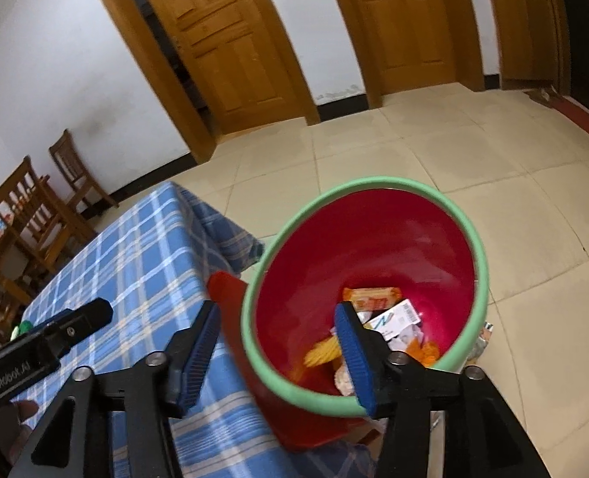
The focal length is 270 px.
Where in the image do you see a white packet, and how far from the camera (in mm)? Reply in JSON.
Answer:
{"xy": [395, 320], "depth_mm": 404}

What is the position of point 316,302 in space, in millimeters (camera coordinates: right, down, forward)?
(33, 94, 390)

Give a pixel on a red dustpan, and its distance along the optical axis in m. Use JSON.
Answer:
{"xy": [234, 296], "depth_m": 0.359}

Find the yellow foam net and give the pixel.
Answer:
[323,351]

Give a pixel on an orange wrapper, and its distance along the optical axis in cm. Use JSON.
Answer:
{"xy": [373, 296], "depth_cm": 40.8}

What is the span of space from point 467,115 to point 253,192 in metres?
1.375

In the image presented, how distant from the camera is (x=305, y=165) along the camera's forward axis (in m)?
1.394

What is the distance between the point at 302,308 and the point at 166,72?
193.3 centimetres

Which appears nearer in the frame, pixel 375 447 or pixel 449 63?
pixel 375 447

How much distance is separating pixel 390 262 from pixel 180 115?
1829 millimetres

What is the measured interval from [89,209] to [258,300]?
2.780m

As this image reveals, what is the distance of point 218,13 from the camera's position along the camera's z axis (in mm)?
1311

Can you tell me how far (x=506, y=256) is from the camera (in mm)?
672

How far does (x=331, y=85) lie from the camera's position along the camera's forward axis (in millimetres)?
1517

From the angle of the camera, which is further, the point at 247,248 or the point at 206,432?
the point at 247,248

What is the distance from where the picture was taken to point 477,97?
4.469 feet

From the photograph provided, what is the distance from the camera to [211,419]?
15.4 cm

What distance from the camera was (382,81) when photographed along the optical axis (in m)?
1.648

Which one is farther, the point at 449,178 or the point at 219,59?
the point at 219,59

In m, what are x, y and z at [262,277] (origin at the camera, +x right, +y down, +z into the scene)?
(-0.036, 0.043, 0.302)

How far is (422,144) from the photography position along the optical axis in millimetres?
1193
